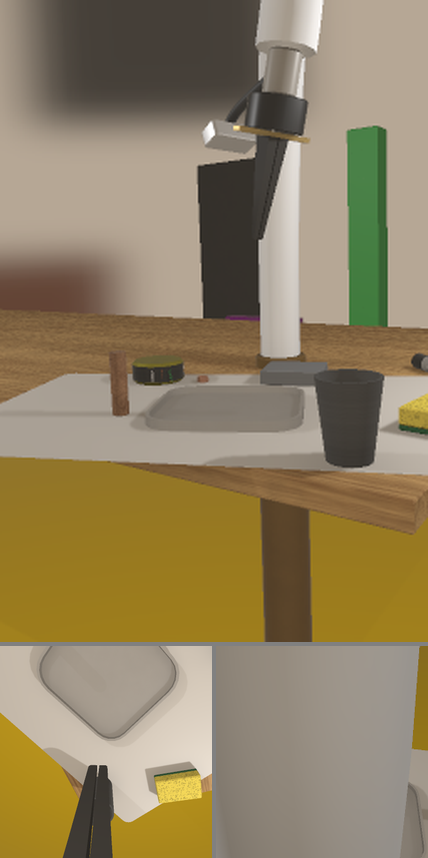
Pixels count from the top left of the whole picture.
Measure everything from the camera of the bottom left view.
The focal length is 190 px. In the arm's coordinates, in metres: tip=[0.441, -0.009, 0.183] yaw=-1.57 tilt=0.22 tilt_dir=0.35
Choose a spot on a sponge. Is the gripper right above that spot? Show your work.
Sponge: pixel (178, 785)
Where the gripper would land: (115, 705)
Offset right in the image ≈ 0.129 m
Offset up in the image ≈ -0.150 m
Image right, in the arm's axes = (cos(yaw), sin(yaw)) = (cos(-1.57), sin(-1.57)) = (0.001, -1.000)
Image up, in the arm's axes = (-sin(yaw), cos(yaw)) = (1.000, 0.001)
Move = offset right × image right + offset up × image up = 0.129 × (0.001, -1.000) + (-0.150) × (1.000, 0.001) = (-0.150, -0.129) m
New position = tip + move = (0.441, -0.009) + (-0.150, -0.129) = (0.291, -0.138) m
Distance to move = √((-0.150)² + (-0.129)²) = 0.198 m
Lined up (within 0.02 m)? 0.198 ≥ 0.02, so no
